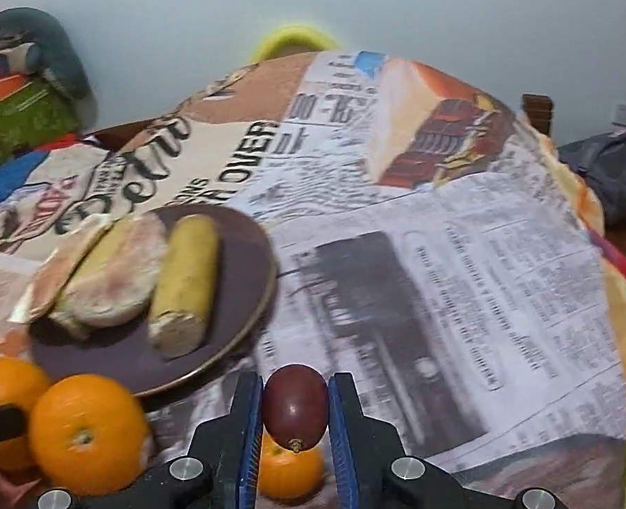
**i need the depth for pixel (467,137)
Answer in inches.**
18.6 in

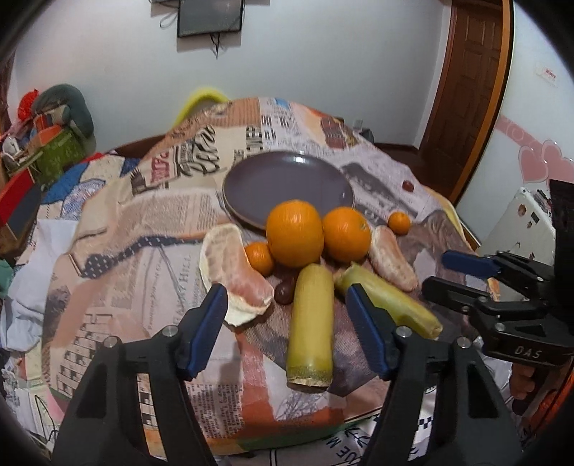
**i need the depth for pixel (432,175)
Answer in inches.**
71.9 in

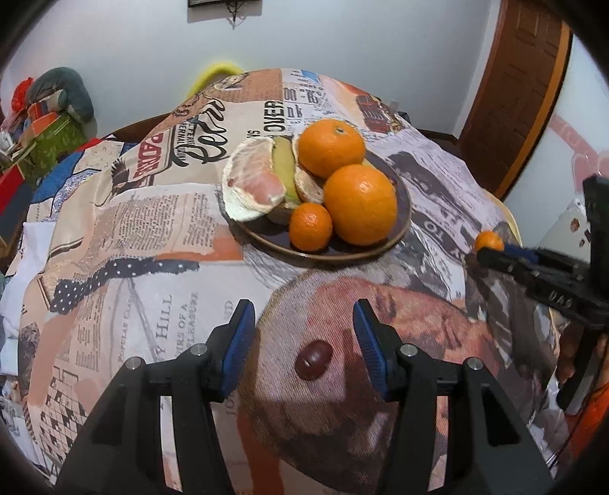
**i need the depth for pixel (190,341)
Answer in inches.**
5.2 in

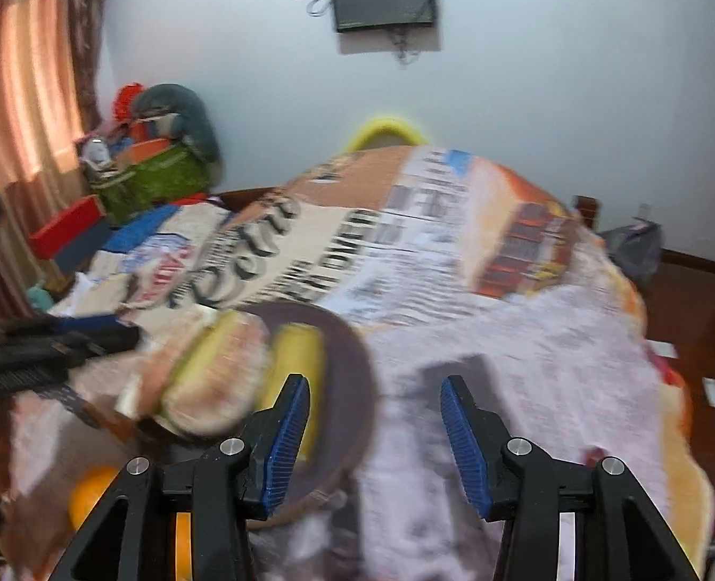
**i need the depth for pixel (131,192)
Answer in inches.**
49.4 in

